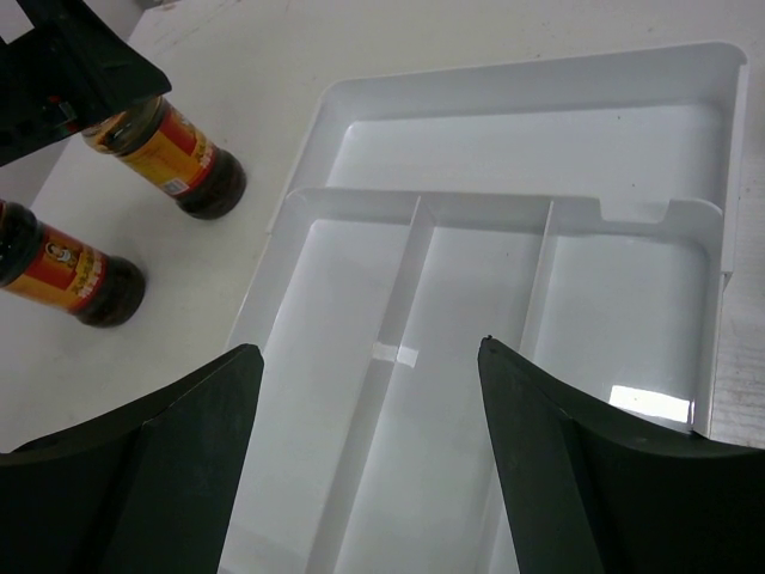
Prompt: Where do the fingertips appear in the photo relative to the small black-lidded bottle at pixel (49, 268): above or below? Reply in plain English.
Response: In the photo, the fingertips are below the small black-lidded bottle at pixel (49, 268).

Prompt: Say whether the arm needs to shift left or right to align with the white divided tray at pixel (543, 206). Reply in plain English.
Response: The white divided tray at pixel (543, 206) is positioned to the gripper's right.

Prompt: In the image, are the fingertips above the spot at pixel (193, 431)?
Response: Yes.

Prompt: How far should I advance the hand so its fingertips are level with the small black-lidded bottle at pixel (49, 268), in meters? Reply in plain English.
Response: Along where the gripper points, the separation between its tips and the small black-lidded bottle at pixel (49, 268) is 0.158 m.

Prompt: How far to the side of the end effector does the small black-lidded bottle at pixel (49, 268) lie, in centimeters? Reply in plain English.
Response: The lateral offset of the small black-lidded bottle at pixel (49, 268) from the gripper fingertips is 24.5 cm to the left.

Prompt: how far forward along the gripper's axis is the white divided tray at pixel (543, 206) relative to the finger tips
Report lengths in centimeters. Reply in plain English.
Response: The approach depth from the fingertips to the white divided tray at pixel (543, 206) is about 12.4 cm.

